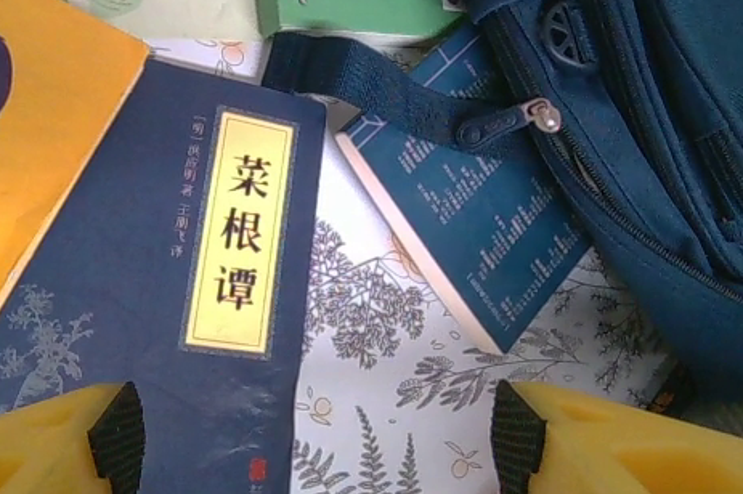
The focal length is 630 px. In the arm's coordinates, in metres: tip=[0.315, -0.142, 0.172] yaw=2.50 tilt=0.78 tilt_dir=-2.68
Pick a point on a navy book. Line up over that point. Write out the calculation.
Navy book: at (156, 326)
Going straight down, the gripper lands at: (154, 365)
Offset right in the picture ≈ 0.001 m
Offset up in the picture ≈ 0.014 m
Picture right, in the arm's axes = (cos(yaw), sin(yaw)) = (cos(2.50), sin(2.50)) = (-0.801, 0.598)
Picture up, in the arm's axes = (-sin(yaw), cos(yaw)) = (-0.598, -0.801)
Move = offset right × picture right + offset up × picture up = 0.001 × (-0.801, 0.598) + 0.014 × (-0.598, -0.801) = (-0.009, -0.011) m
New position = tip + move = (0.315, -0.142) + (-0.009, -0.011) = (0.306, -0.153) m
Length of the move = √((-0.009)² + (-0.011)²) = 0.014 m
Already lined up (within 0.02 m)? 0.014 < 0.02, so yes
